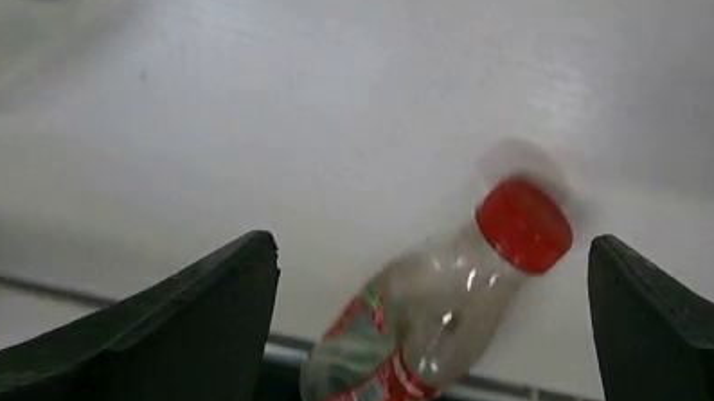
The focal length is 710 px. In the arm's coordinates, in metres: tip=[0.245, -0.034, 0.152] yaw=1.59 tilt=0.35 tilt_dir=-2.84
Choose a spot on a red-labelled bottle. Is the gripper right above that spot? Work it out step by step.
Red-labelled bottle: pixel (423, 322)
Where the gripper would land: (483, 18)
Offset right in the image ≈ -0.023 m
Offset up in the image ≈ -0.131 m
Image right, in the arm's axes = (cos(yaw), sin(yaw)) = (cos(1.59), sin(1.59)) = (-0.019, 1.000)
Image up, in the arm's axes = (-sin(yaw), cos(yaw)) = (-1.000, -0.019)
Move = offset right · image right + offset up · image up = -0.023 · (-0.019, 1.000) + (-0.131) · (-1.000, -0.019) = (0.131, -0.021) m
New position = tip + move = (0.245, -0.034) + (0.131, -0.021) = (0.376, -0.055) m
Distance to move = √(0.131² + (-0.021)²) = 0.133 m
Lined up (within 0.02 m)? 0.133 ≥ 0.02, so no
